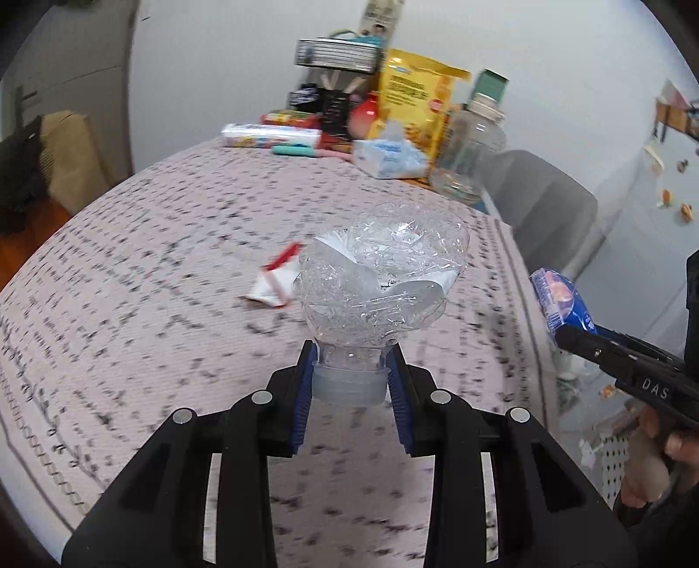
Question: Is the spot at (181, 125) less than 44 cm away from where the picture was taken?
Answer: no

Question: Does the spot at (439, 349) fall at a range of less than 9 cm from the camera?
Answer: no

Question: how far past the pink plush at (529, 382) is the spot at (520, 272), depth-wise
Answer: No pink plush in view, so I can't say.

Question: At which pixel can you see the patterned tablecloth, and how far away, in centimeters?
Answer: (131, 284), 19.4 cm

